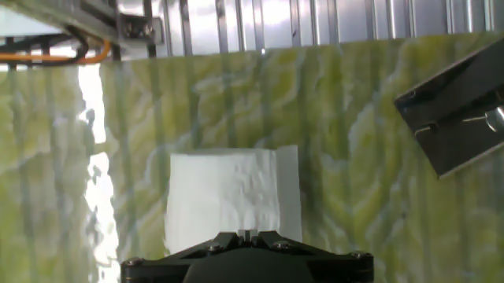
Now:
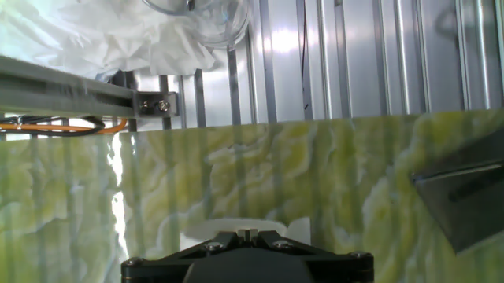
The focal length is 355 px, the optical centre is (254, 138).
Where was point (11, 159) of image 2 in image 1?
out of view
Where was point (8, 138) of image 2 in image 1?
out of view
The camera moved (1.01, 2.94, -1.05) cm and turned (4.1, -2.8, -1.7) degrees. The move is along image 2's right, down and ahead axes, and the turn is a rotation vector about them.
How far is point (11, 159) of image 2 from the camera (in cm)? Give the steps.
Same point in image 1: out of view, so can't triangulate
Depth: about 41.8 cm
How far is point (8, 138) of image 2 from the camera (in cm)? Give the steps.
Same point in image 1: out of view, so can't triangulate
Depth: about 41.9 cm
